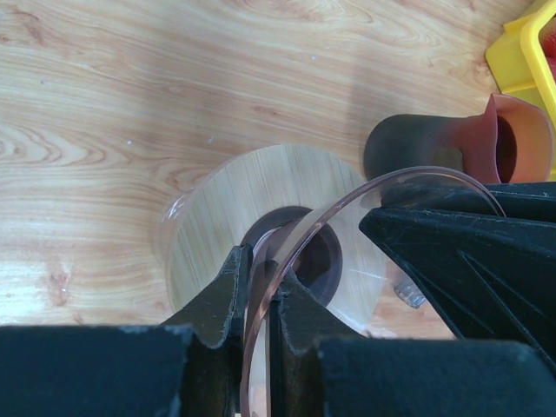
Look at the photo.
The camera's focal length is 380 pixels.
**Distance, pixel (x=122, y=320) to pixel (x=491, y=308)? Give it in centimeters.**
About 25.5 centimeters.

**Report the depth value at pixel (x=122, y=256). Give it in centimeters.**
28.3 centimeters.

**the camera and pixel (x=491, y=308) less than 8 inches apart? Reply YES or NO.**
YES

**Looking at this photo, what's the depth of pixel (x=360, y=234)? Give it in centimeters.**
That's 19.3 centimeters.

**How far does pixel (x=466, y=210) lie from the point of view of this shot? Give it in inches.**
About 5.5 inches from the camera.

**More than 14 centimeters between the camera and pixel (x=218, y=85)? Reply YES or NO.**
YES

